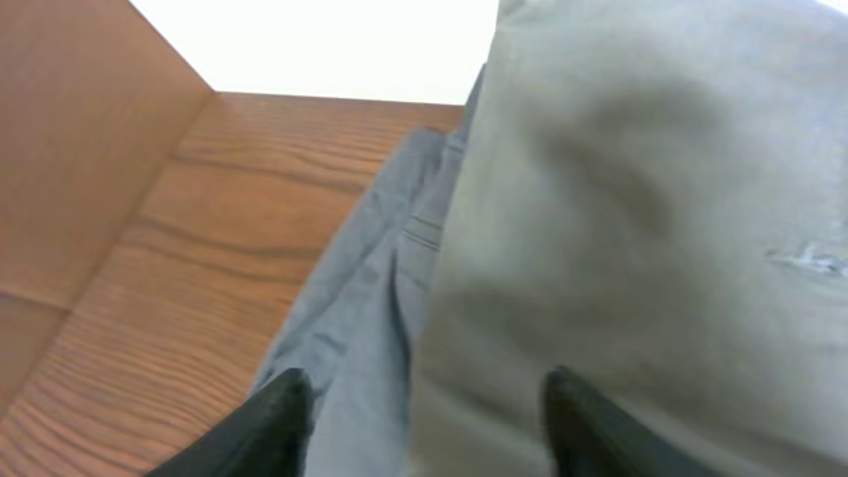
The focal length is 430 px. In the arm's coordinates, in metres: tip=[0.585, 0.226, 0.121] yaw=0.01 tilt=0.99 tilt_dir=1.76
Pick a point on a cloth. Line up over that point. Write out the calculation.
Cloth: at (604, 247)
Going straight down, the gripper lands at: (476, 427)
Error right in the image ≈ 0.057 m
Error up in the image ≈ 0.065 m
Image right, in the arm's axes = (cos(yaw), sin(yaw)) = (cos(0.01), sin(0.01)) = (1.000, 0.010)
Image up, in the arm's axes = (-sin(yaw), cos(yaw)) = (-0.010, 1.000)
Move = error right * image right + error up * image up = 0.057 * (1.000, 0.010) + 0.065 * (-0.010, 1.000) = (0.056, 0.066) m
Goal = tip + move = (0.585, 0.226) + (0.056, 0.066) = (0.641, 0.292) m
Length of the move = sqrt(0.056^2 + 0.066^2) = 0.087 m
Lined up before the move (within 0.02 m)? 0.087 >= 0.02, so no
